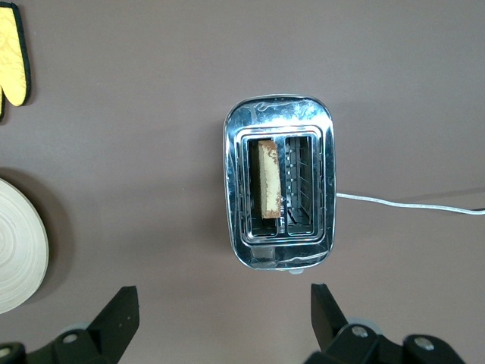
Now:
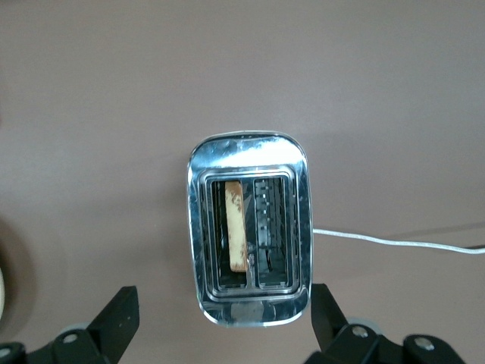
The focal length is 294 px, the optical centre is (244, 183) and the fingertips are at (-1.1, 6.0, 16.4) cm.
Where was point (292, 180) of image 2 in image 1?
[319, 138]
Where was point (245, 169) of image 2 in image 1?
[277, 129]
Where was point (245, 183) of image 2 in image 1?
[278, 141]
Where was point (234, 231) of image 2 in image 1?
[270, 180]
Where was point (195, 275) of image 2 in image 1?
[230, 224]
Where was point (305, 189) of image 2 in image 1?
[330, 147]
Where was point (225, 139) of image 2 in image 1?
[260, 101]
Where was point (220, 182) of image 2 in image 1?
[255, 140]
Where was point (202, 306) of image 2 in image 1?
[236, 251]
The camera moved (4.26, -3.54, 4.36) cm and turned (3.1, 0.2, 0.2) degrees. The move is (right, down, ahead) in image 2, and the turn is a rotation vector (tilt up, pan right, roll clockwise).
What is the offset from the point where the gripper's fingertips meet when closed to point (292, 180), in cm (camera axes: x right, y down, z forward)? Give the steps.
In image 1: (319, 138)
Lens distortion: small
Without the rotation = (319, 138) rotated by (-3.1, -0.2, -0.2) degrees = (317, 154)
Disparity in y = 154 - 180 = -26 px
Pixels from centre = 154 - 183 = -29 px
Depth = (focal length * move down - pixels from centre * move ahead) / disparity = (294 * (-3.54) - (-29) * 4.36) / (-26) = (-1040.76 - (-126.44)) / (-26) = -914.32 / (-26) = 35.2 cm
Right of the camera = (x - centre x) * depth / focal length = (292 - 244) * 35.2 / 294 = 5.7 cm
Down from the camera = (y - centre y) * depth / focal length = (180 - 183) * 35.2 / 294 = -0.4 cm
From the fingertips = (right, down, depth) - fingertips = (5.7, -0.4, 35.2) - (-1.1, 6.0, 16.4) = (6.8, -6.4, 18.8) cm
Between the fingers? no
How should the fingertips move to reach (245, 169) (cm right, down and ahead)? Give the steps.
In image 1: (277, 129)
Lens distortion: small
Without the rotation = (277, 129) rotated by (-3.1, -0.2, -0.2) degrees = (276, 145)
Disparity in x = 276 - 245 = 31 px
Pixels from centre = 276 - 244 = 32 px
Depth = (focal length * move right - pixels from centre * move ahead) / disparity = (294 * 4.26 - 32 * 4.36) / 31 = (1252.44 - 139.52) / 31 = 1112.92 / 31 = 35.9 cm
Right of the camera = (x - centre x) * depth / focal length = (245 - 244) * 35.9 / 294 = 0.1 cm
Down from the camera = (y - centre y) * depth / focal length = (169 - 183) * 35.9 / 294 = -1.7 cm
From the fingertips = (right, down, depth) - fingertips = (0.1, -1.7, 35.9) - (-1.1, 6.0, 16.4) = (1.2, -7.7, 19.5) cm
Between the fingers? no
